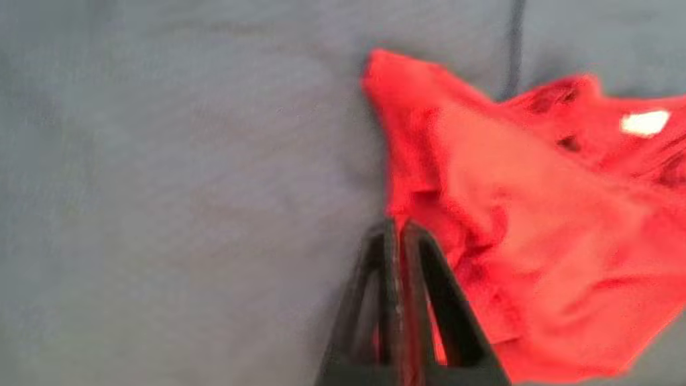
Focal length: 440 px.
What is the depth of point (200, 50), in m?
0.236
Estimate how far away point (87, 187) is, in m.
0.220
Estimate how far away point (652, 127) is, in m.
0.345
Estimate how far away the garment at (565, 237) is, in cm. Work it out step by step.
Physical span ≈ 22.0 cm
Edge pixels: (553, 381), (580, 76)
Span in pixels = √((580 - 553)² + (381 - 76)²) = 306 px
Distance = focal length · physical span / span in pixels = 440 · 22.0 / 306 = 31.6 cm
